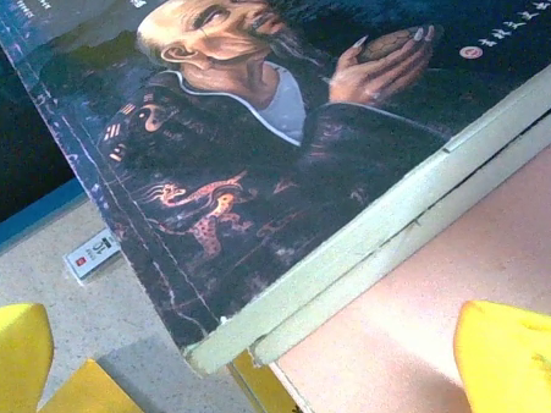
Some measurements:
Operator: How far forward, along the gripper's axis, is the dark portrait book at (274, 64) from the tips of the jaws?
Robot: 63mm along the approach axis.
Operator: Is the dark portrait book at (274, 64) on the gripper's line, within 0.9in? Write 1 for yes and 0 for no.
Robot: 0
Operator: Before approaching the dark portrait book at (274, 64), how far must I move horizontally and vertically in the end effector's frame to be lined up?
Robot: Move 7mm right and 34mm up.
